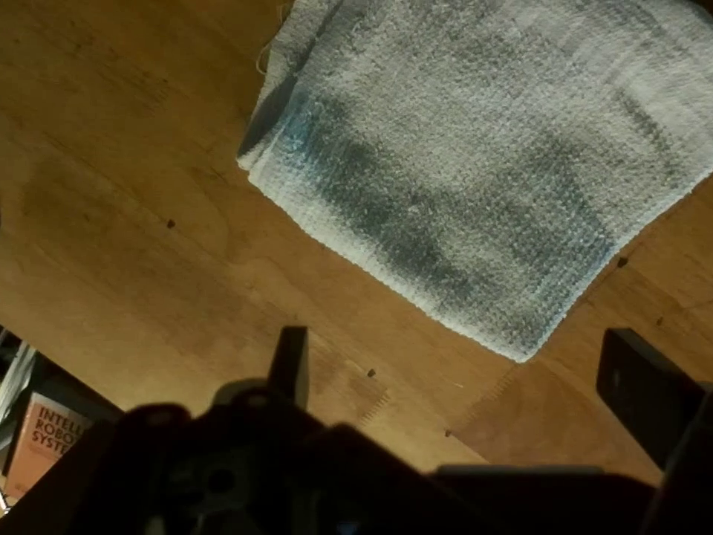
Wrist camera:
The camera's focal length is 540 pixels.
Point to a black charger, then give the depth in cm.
no black charger in view
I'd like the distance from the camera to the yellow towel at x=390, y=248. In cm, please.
not in frame
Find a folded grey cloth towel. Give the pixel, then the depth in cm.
x=499, y=148, 27.1 centimetres
